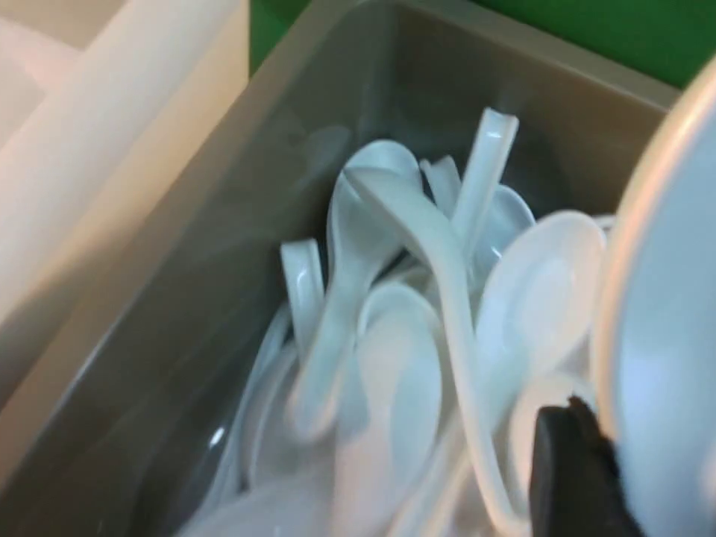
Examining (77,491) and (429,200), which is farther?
(429,200)

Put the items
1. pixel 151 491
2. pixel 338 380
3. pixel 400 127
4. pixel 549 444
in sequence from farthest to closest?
pixel 400 127
pixel 151 491
pixel 338 380
pixel 549 444

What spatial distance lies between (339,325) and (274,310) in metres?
0.069

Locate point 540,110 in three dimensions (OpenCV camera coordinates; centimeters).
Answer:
(7.1, -6.2, 26.3)

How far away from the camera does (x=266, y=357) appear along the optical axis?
26.8 cm

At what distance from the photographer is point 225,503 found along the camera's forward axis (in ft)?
0.754

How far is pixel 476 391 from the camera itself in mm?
219

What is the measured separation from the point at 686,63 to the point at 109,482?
247 millimetres

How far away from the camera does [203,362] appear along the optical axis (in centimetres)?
27.0

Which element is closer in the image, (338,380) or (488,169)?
(338,380)

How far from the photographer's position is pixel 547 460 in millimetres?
92

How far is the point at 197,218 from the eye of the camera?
22.9cm

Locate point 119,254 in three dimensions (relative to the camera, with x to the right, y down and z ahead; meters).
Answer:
(-0.074, -0.004, 0.215)

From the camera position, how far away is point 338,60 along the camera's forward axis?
26.8 cm

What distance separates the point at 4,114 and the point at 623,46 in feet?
0.964

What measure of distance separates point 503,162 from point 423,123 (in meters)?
0.050

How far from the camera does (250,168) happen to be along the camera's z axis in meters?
0.247

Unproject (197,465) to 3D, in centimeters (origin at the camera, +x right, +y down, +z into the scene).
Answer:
(-6.4, 7.9, 27.4)

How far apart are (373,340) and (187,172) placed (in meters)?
0.082

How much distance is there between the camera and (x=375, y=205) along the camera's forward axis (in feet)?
0.884

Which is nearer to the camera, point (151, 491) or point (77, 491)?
point (77, 491)

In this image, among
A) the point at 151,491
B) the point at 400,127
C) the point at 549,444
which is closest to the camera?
the point at 549,444

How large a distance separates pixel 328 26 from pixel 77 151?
11.4 centimetres
